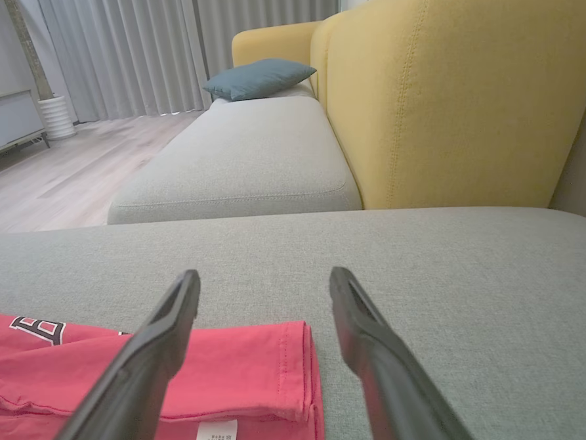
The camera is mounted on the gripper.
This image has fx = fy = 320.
The spot at pixel (541, 25) is it farther from camera than the spot at pixel (251, 356)?
Yes
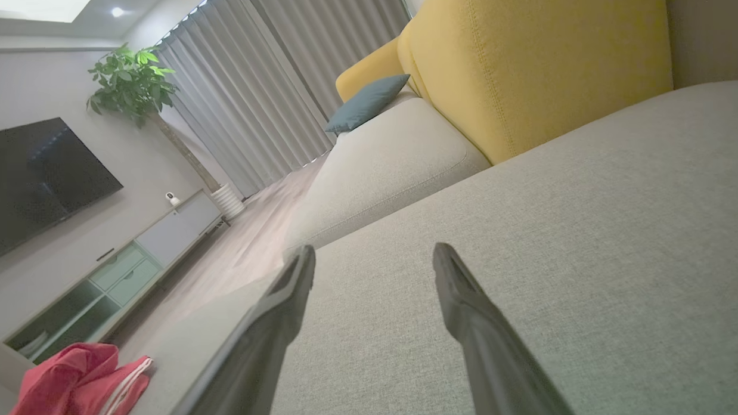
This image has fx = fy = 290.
The spot at pixel (481, 20) is it farther from camera than the spot at pixel (207, 49)?
No
